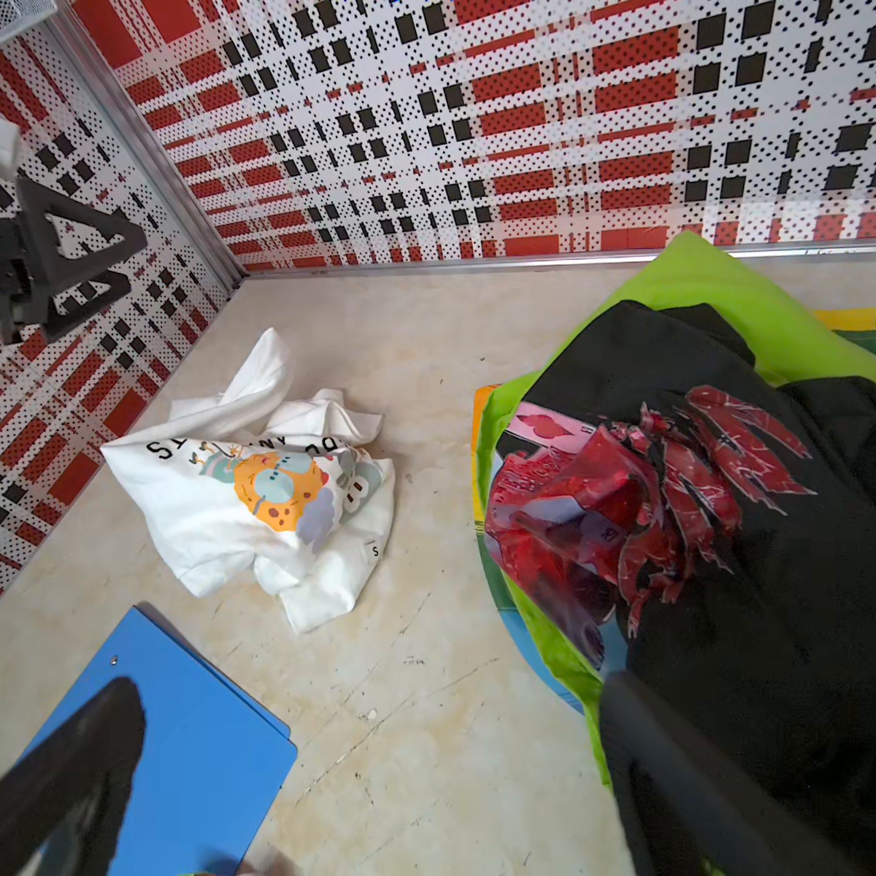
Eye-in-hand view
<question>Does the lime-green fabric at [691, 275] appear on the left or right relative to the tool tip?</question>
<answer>Right.</answer>
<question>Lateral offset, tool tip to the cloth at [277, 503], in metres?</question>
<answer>Left by 0.07 metres.</answer>
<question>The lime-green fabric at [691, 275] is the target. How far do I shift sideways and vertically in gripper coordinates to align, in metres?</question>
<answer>Right by 0.21 metres, then up by 0.03 metres.</answer>
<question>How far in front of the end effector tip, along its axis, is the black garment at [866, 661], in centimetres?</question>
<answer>5 centimetres.</answer>
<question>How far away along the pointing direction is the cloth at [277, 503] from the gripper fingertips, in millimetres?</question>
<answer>241 millimetres.</answer>
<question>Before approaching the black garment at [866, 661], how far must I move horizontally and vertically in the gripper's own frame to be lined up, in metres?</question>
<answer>Right by 0.17 metres, then down by 0.05 metres.</answer>
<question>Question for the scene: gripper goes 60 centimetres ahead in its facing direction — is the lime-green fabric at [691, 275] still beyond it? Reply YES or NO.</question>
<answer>NO.</answer>
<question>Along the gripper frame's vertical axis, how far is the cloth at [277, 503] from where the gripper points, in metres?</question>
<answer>Down by 0.12 metres.</answer>
